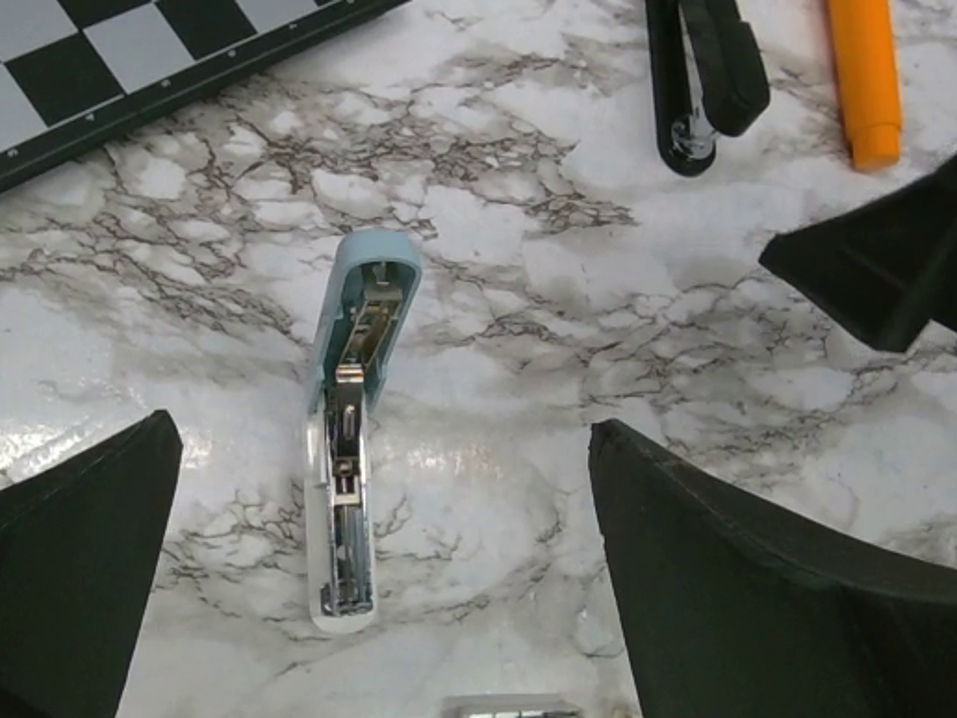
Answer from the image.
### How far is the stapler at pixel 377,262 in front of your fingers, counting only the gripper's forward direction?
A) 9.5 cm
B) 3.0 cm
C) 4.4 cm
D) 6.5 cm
A) 9.5 cm

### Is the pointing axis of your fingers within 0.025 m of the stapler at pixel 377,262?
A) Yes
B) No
B) No

